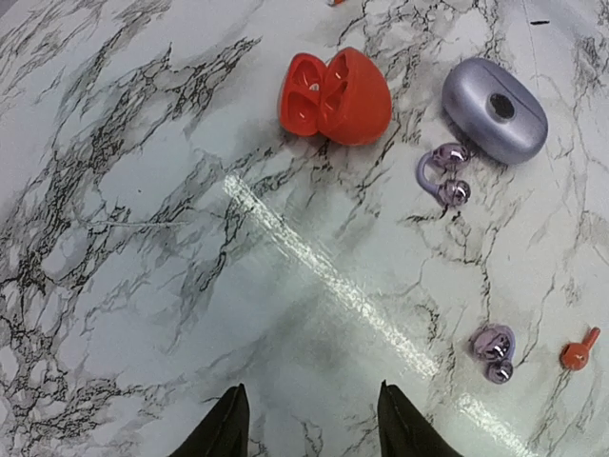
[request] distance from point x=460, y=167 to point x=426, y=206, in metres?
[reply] Approx. 0.029 metres
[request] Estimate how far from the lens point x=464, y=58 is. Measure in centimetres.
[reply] Approx. 16.6 centimetres
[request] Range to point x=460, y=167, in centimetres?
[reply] Approx. 14.9 centimetres
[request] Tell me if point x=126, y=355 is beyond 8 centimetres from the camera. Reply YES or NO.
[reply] YES
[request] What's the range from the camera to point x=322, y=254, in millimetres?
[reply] Approx. 144 millimetres
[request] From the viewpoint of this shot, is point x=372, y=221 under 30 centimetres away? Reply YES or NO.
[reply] YES
